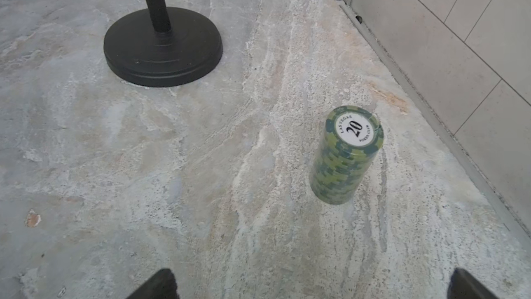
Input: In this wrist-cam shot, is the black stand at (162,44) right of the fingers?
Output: No
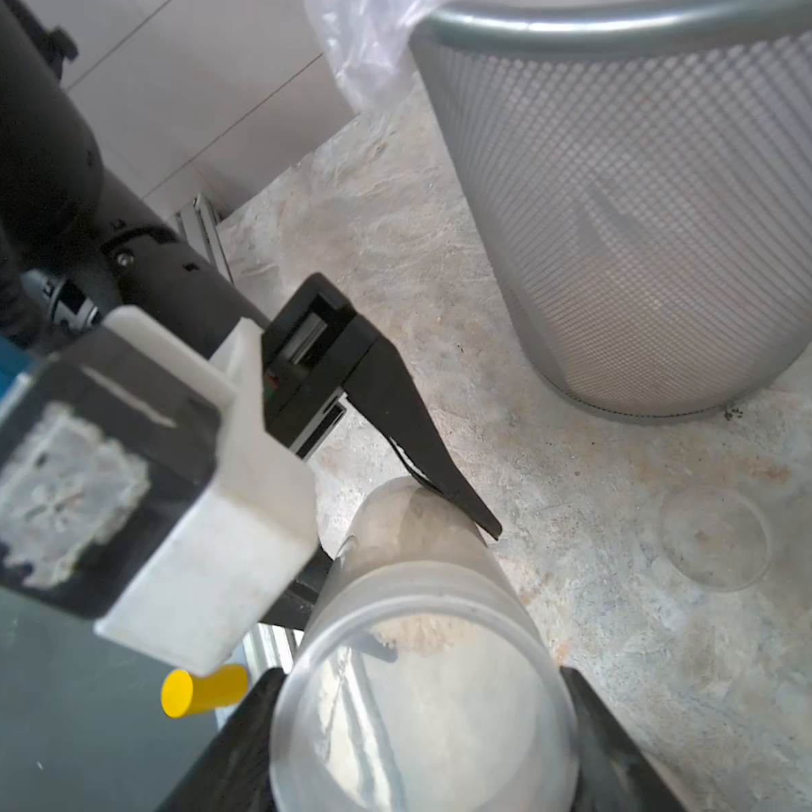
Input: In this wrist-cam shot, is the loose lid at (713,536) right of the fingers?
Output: Yes
